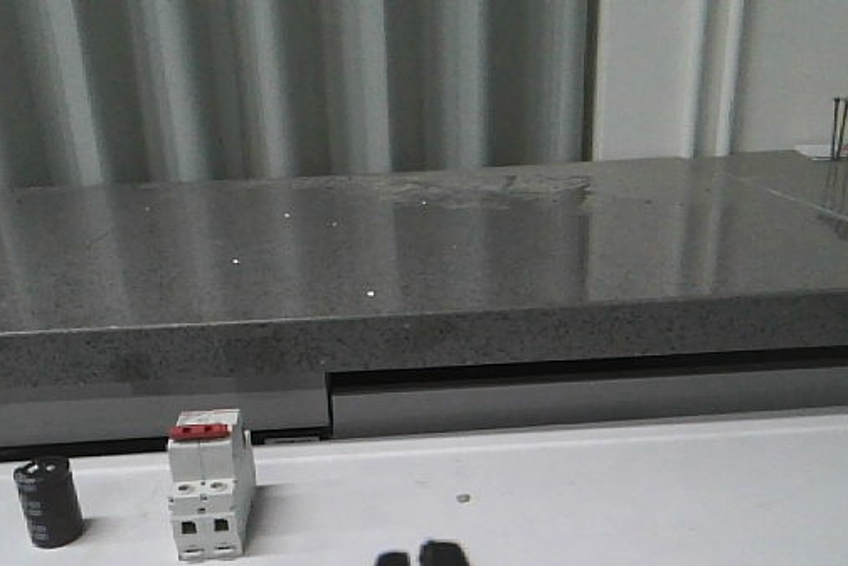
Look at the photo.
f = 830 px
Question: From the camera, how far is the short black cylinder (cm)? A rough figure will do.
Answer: 47

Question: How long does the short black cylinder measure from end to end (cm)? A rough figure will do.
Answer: 5

